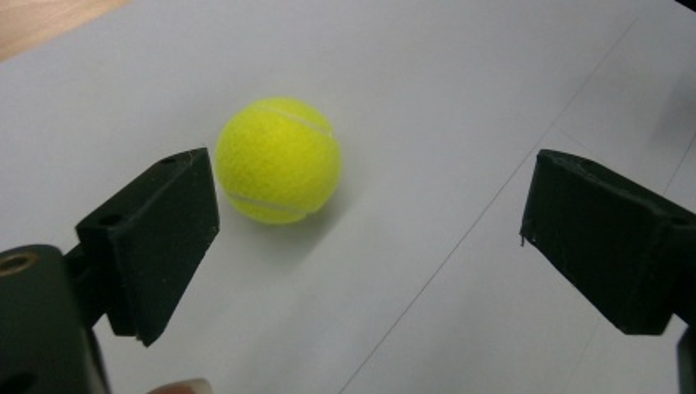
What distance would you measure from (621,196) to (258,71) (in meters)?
0.239

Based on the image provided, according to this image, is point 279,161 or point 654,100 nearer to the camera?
point 279,161

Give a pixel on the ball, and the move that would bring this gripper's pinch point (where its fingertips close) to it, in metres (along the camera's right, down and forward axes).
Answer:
(278,161), offset (-0.036, -0.011, 0.054)

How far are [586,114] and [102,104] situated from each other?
35.5 cm

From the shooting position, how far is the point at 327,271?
20.3 centimetres

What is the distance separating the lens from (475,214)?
0.232m

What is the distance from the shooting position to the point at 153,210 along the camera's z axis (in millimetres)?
70

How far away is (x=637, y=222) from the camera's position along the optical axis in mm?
65

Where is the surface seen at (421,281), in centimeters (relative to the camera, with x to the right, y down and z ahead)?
(4.3, 4.9, 20.8)

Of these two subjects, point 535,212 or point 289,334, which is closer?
point 535,212

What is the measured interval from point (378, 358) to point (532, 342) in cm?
9.1

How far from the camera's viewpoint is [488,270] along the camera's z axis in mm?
217

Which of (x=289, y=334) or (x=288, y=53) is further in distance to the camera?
(x=288, y=53)

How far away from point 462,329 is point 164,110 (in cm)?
22.8

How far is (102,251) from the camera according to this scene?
0.062 meters

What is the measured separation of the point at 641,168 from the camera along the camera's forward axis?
0.268 meters

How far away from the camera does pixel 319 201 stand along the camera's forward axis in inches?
7.15

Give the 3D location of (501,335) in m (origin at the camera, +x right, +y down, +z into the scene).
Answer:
(0.087, 0.079, 0.201)
